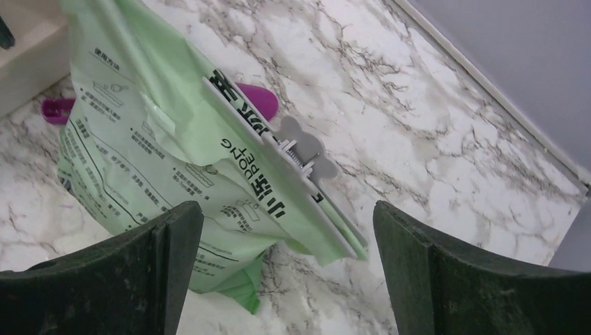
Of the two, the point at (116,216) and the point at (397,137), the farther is the point at (397,137).
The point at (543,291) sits 5 cm from the camera.
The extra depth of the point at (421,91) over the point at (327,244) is 20 cm.
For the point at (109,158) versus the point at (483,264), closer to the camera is the point at (483,264).
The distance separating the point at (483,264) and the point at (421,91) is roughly 38 cm.
